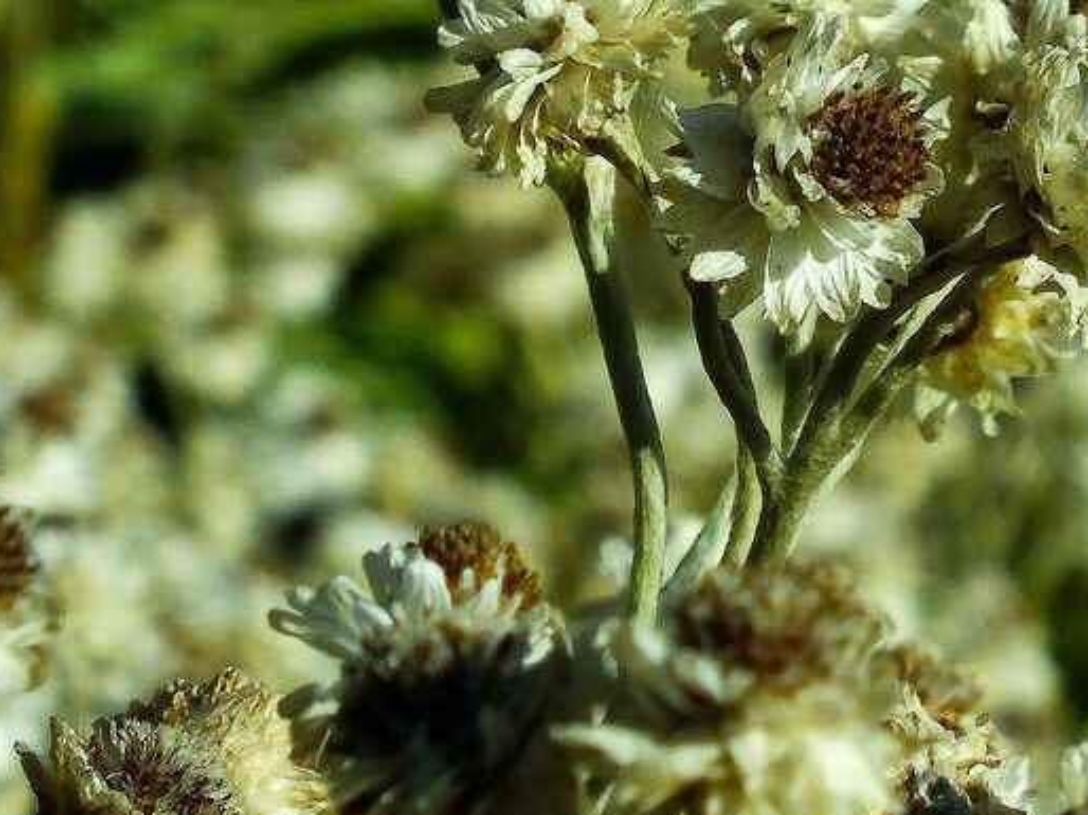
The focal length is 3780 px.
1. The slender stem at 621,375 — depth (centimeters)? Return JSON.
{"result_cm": 13}
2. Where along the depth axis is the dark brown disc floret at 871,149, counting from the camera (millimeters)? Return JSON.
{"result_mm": 123}
